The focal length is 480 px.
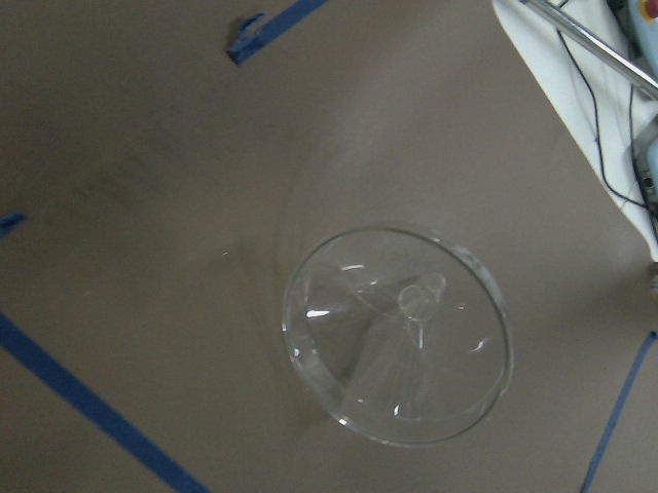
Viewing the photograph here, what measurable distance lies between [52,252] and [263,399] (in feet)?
0.40

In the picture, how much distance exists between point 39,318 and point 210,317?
7.4cm

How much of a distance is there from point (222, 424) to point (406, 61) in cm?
26.0

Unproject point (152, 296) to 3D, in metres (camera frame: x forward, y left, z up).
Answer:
(0.230, 0.085, -0.023)

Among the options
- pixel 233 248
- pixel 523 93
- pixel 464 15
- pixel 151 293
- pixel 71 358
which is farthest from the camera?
pixel 523 93

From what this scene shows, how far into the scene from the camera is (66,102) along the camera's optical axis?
0.22m

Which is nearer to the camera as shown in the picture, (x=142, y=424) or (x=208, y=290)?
(x=142, y=424)

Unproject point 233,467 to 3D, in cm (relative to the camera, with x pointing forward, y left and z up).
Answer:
(23.7, 4.7, -10.9)

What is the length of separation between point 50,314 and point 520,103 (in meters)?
0.36

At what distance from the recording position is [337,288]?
28.2 centimetres

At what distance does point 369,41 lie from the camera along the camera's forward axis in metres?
0.32

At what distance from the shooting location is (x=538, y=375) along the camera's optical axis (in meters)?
0.36

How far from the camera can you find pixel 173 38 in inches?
9.83

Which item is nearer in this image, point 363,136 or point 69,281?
point 69,281

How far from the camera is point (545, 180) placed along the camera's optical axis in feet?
1.29

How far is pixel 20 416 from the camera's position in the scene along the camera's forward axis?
0.20 meters

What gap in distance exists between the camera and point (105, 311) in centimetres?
21.8

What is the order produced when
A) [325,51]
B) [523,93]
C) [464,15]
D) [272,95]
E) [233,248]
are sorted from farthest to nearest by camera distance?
[523,93] > [464,15] > [325,51] > [272,95] > [233,248]

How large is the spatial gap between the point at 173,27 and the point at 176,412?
0.20 meters

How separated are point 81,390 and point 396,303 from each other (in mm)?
178

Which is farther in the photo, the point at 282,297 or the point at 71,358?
the point at 282,297

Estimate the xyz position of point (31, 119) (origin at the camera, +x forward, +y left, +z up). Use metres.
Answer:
(0.213, 0.133, 0.058)

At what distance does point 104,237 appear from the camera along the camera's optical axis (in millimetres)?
222
